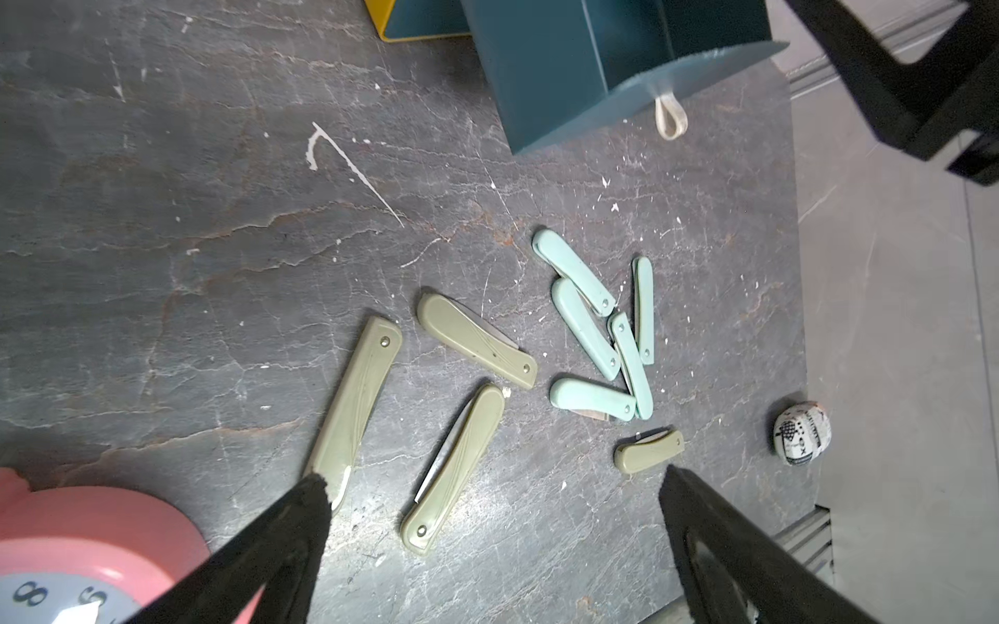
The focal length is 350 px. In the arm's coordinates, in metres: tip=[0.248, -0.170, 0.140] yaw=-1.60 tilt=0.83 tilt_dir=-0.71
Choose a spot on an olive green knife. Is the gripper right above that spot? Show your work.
Olive green knife: pixel (463, 449)
Spot straight below the gripper: (371, 421)
Gap right in the picture ~ 0.055 m
Gap up in the picture ~ -0.021 m
Picture right, in the arm's axes = (cos(yaw), sin(yaw)) = (cos(-1.60), sin(-1.60)) = (-0.029, -1.000)
Picture up, in the arm's axes = (-sin(yaw), cos(yaw)) = (1.000, -0.029)
Move = gap right * picture right + gap up * picture up = 0.055 * (-0.029, -1.000) + (-0.021) * (1.000, -0.029) = (-0.023, -0.054) m
Target = tip + move = (0.248, -0.170) + (-0.023, -0.054) = (0.225, -0.224) m
Length of the move = sqrt((-0.023)**2 + (-0.054)**2) = 0.059 m
Lined up (within 0.02 m)? 0.059 >= 0.02, so no
